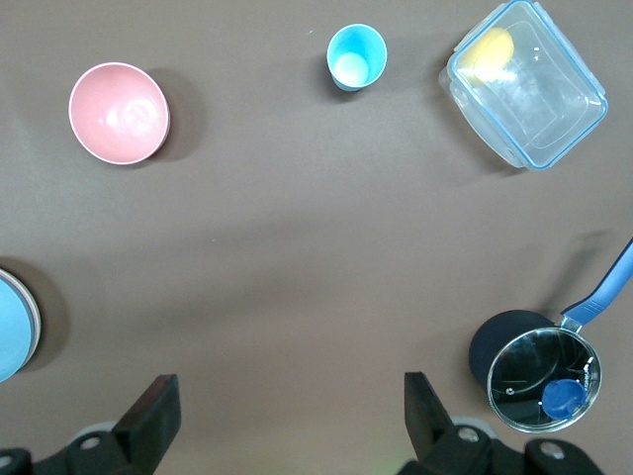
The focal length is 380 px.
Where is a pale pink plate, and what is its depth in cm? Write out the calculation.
Pixel: (117, 108)
Edges: (85, 147), (152, 79)
Apparent size = √((152 - 85)² + (147 - 79)²) = 95 px
True size ≈ 13.8 cm
Distance from the camera = focal length · true size / apparent size = 380 · 13.8 / 95 = 55.2 cm
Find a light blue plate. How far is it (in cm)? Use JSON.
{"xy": [18, 309], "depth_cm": 60.2}
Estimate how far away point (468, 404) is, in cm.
66.3
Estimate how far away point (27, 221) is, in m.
0.603
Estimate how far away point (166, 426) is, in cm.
13.7
